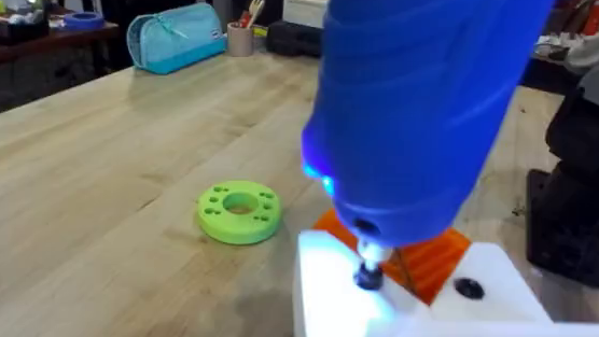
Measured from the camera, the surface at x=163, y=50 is 76.8 cm away.
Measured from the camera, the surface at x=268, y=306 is 33.9 cm away.
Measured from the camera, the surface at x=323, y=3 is 90.2 cm away.
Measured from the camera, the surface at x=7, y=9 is 104.4 cm away.
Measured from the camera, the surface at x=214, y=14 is 91.5 cm away.
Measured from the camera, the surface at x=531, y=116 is 75.2 cm away.
